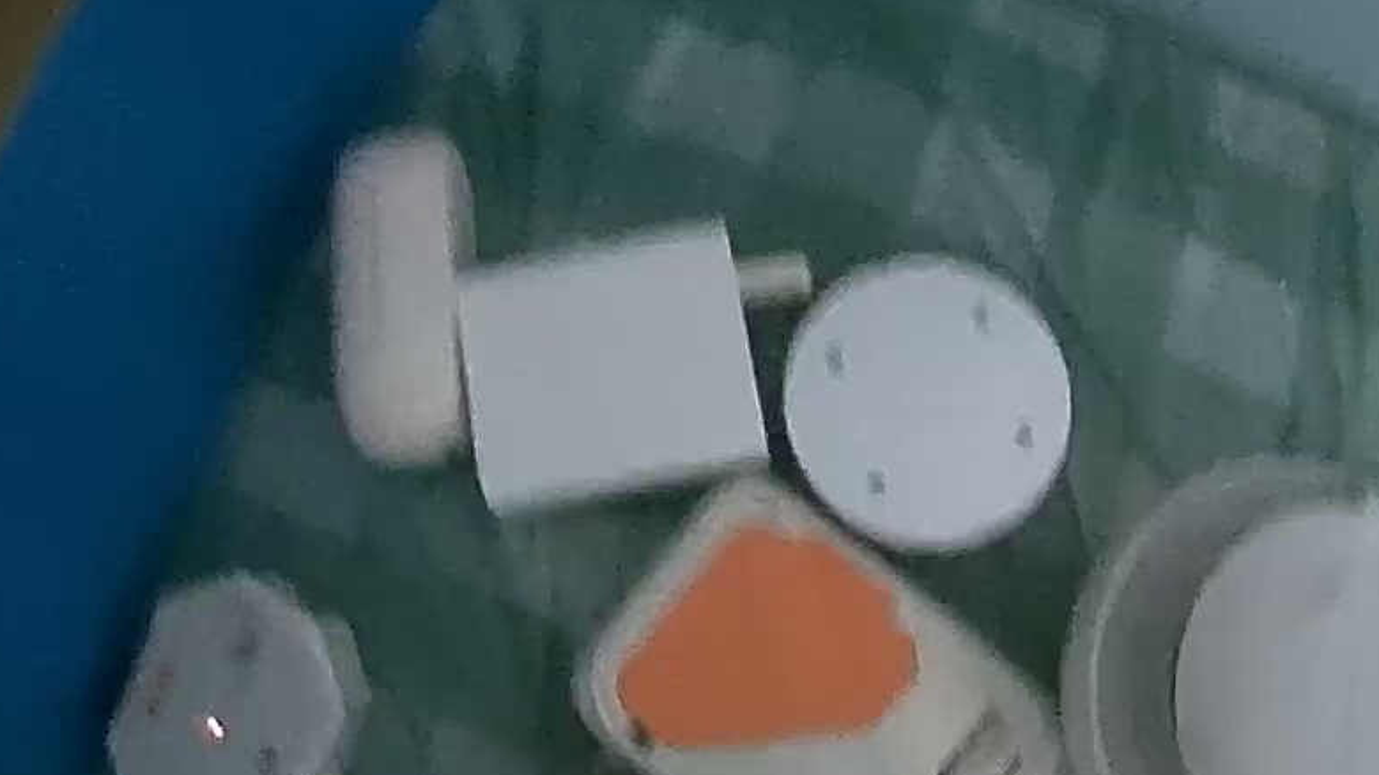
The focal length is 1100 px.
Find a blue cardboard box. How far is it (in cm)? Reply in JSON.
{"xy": [41, 379], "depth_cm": 17.3}
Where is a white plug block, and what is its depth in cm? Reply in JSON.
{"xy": [616, 388], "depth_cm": 21.6}
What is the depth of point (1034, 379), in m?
0.21
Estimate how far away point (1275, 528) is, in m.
0.16
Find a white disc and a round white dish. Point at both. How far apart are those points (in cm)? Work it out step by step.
White disc: at (926, 406), depth: about 21.0 cm
Round white dish: at (1280, 698), depth: about 15.4 cm
Difference across the image: about 6.9 cm
Depth difference = 21.0 - 15.4 = 5.6 cm
Straight-line distance = sqrt(difference across the image^2 + depth difference^2) = sqrt(6.9^2 + 5.6^2) = 8.9 cm
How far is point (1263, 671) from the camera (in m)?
0.15
